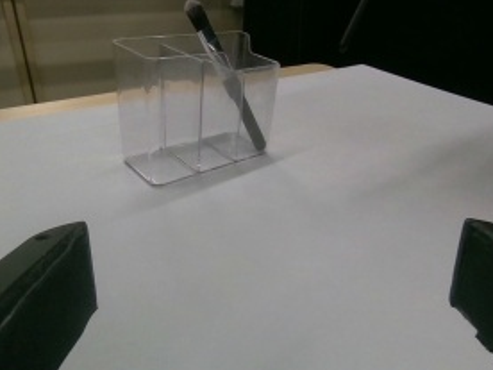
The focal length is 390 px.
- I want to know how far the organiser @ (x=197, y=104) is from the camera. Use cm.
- 29.4cm.
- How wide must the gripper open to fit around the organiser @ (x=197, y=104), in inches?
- 5.2in.
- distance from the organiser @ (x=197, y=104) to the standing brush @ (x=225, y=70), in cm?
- 3.4cm.
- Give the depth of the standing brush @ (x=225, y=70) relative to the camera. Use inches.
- 11.6in.
